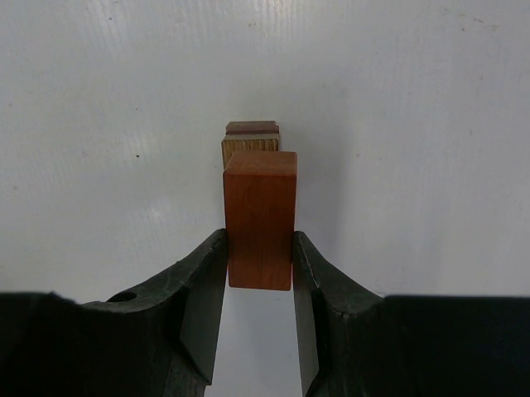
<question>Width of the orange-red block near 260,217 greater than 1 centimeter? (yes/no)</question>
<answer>Yes.</answer>
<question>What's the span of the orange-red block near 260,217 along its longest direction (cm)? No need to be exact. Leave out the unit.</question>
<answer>7</answer>
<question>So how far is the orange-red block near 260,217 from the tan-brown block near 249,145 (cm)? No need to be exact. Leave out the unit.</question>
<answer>5</answer>
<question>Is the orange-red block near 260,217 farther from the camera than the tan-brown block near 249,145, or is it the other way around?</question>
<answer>tan-brown block</answer>
